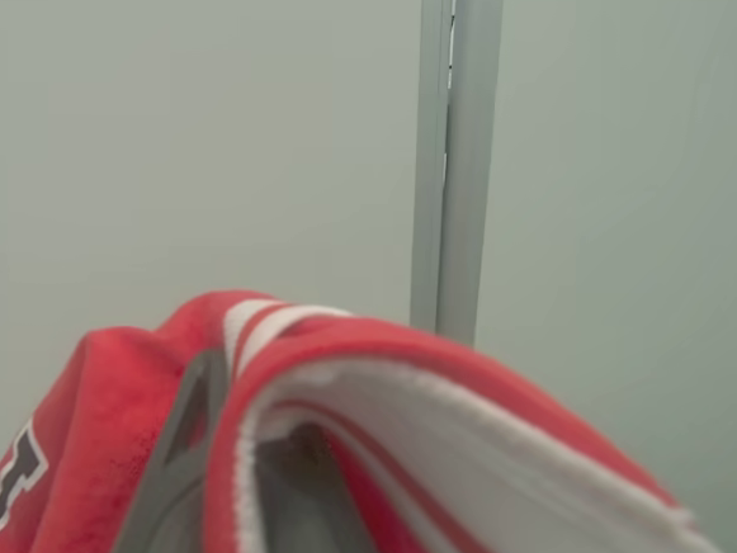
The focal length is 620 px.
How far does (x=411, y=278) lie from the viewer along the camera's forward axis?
1.993 feet

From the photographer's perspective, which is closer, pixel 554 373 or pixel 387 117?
pixel 387 117

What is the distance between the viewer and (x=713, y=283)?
704mm

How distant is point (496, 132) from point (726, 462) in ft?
1.585

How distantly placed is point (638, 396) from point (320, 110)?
0.483 meters

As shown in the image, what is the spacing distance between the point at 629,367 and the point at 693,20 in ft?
1.142

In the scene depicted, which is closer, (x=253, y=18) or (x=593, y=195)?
(x=253, y=18)

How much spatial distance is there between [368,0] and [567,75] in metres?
0.205

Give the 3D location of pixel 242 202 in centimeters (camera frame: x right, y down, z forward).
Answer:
(-10.4, -6.2, 51.2)

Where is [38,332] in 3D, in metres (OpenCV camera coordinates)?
(-0.258, 0.043, 0.452)

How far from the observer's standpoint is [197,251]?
0.501 meters

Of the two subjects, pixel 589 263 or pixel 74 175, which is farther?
pixel 589 263

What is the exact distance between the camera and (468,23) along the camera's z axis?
0.565 meters

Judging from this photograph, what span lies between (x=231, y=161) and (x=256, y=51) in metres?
0.087

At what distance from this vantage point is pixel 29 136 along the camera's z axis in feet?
1.398

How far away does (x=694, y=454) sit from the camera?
77.9 centimetres

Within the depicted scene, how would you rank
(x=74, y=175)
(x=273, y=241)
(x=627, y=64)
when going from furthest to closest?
1. (x=627, y=64)
2. (x=273, y=241)
3. (x=74, y=175)

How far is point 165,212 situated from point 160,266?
44mm

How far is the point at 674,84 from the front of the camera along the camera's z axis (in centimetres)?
65.1

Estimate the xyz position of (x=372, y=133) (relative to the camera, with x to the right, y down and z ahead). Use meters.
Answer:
(0.001, -0.123, 0.558)

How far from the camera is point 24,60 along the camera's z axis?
416 millimetres

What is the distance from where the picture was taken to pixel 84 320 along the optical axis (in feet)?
1.530

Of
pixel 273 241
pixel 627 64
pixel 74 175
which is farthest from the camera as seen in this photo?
pixel 627 64
